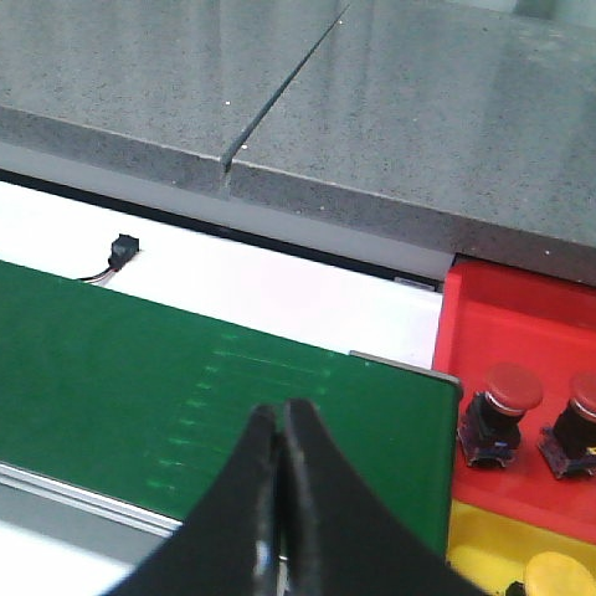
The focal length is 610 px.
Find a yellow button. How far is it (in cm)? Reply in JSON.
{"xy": [551, 574], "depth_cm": 31.0}
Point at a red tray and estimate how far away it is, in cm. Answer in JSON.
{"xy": [558, 328], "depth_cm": 55.9}
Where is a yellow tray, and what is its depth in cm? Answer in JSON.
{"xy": [492, 546], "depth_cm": 39.1}
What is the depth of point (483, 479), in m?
0.431
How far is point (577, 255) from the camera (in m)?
0.511
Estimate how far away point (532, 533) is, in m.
0.380
